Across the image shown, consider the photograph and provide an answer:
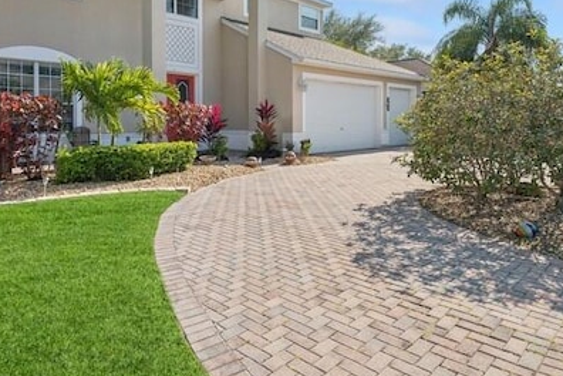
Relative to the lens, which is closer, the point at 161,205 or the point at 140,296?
the point at 140,296

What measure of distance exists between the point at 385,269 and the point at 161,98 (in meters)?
10.5

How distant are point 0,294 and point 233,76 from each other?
13.9 meters

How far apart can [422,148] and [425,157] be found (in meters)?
0.15

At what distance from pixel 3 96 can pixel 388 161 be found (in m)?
10.3

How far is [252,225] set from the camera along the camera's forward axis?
21.2 ft

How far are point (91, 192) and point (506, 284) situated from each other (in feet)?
21.9

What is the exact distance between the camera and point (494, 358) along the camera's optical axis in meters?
3.21

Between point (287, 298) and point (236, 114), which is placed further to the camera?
point (236, 114)

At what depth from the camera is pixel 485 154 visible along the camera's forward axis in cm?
700

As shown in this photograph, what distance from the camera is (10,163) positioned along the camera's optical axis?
347 inches

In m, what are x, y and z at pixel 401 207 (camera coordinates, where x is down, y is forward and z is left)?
(0.29, 7.66, -1.91)

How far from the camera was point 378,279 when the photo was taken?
4.52m

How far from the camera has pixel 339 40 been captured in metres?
43.1

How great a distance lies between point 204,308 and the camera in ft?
12.5

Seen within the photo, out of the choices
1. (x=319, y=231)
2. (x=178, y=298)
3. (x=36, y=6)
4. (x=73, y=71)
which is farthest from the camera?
(x=36, y=6)

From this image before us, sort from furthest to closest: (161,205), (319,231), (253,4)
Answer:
(253,4) > (161,205) > (319,231)

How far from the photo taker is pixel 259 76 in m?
15.8

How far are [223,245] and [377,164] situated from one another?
344 inches

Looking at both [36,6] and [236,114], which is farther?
[236,114]

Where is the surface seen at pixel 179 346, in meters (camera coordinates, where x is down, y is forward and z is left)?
(1.05, 3.19, 0.68)

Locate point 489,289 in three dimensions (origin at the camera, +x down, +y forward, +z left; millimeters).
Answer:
(897, 4356, -1851)

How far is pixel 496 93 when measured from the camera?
6.85 m
